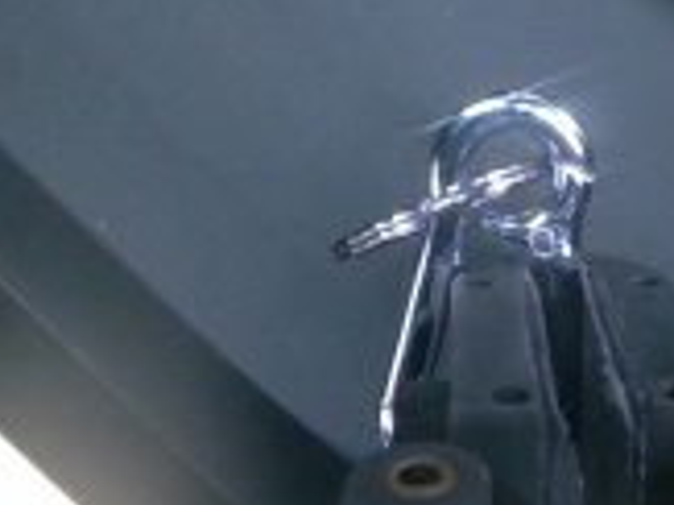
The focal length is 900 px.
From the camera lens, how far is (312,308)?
14.7 cm

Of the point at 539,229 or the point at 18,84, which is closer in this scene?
the point at 539,229

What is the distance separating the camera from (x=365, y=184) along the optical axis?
0.145 m

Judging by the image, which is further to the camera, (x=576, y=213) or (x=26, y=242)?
(x=26, y=242)

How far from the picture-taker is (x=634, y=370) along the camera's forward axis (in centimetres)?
8.0

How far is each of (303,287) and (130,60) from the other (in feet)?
0.149

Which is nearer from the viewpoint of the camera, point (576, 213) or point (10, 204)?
point (576, 213)

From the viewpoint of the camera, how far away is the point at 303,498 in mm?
148

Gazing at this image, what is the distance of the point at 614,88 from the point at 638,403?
2.97 inches

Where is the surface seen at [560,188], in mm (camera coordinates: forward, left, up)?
(133, -34, 10)

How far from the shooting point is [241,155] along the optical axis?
148 millimetres

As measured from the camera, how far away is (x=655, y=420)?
0.074 m

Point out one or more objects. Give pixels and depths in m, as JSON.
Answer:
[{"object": "small silver earring", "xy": [489, 192], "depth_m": 0.131}]

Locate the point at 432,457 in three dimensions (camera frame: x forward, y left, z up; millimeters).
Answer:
(75, -8, -17)

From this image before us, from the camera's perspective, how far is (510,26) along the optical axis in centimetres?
14.0

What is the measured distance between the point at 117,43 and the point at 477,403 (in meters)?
0.097

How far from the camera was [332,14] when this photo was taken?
5.69 inches

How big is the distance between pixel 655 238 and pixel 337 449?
0.062 metres
